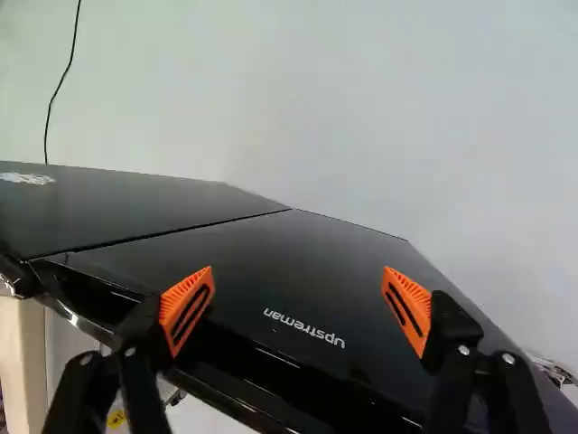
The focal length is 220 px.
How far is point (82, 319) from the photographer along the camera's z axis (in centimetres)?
16.6

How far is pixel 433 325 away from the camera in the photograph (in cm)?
11.5

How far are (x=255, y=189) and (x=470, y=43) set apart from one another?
3.097 ft

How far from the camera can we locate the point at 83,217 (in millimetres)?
280

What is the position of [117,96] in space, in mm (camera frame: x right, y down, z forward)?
(-974, -705, 1149)

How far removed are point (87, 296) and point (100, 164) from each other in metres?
1.504

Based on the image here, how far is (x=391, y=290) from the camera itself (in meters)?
0.163

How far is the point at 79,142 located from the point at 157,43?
2.540ft

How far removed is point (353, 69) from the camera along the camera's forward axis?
0.811m

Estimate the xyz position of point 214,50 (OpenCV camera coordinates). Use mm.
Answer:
(-371, -795, 962)

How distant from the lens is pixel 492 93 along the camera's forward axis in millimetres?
703

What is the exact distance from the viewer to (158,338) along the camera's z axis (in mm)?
113

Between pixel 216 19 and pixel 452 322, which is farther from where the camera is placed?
pixel 216 19

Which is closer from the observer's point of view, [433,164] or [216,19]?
[433,164]

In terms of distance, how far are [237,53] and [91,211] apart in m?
0.966

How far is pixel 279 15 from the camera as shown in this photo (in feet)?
2.839

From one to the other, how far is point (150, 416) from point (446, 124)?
0.989m

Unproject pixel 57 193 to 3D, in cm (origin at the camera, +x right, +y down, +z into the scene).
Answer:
(-37.1, -4.9, 32.4)

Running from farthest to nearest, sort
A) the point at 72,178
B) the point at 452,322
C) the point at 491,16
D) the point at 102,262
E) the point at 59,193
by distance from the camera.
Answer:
the point at 491,16 > the point at 72,178 > the point at 59,193 > the point at 102,262 > the point at 452,322

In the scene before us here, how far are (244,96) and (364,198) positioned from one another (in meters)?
0.689

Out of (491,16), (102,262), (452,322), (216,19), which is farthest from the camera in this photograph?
(216,19)

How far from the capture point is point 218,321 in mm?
174
